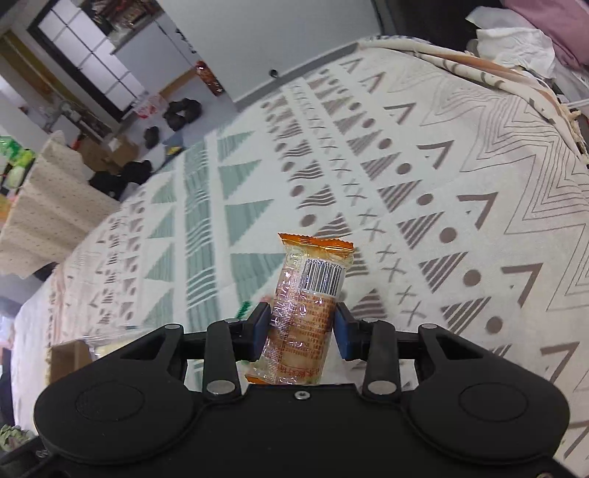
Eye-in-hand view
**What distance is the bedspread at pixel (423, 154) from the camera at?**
27.0cm

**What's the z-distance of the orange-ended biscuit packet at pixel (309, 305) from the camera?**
12.3cm

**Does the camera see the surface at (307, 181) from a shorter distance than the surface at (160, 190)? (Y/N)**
Y

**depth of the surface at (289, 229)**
30.6cm

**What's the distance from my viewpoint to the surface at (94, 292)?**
46.2cm

